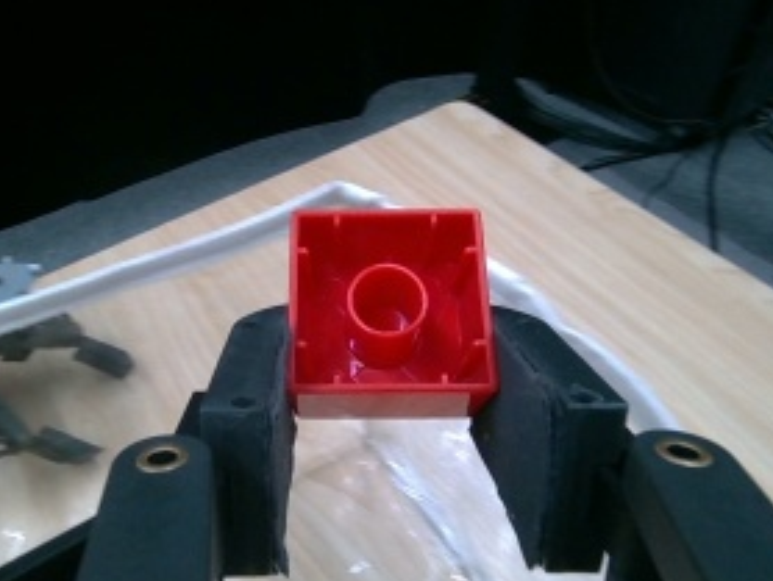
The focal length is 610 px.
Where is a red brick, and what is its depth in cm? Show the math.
Location: (387, 309)
Opposite edges: (393, 209), (393, 415)
Size in pixels = 415 - 209 = 206 px
Actual size ≈ 3.3 cm
Depth = focal length × actual size / size in pixels = 610 × 3.3 / 206 = 9.8 cm
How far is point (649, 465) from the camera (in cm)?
6.5
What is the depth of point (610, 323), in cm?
43.3
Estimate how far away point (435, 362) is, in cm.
10.4
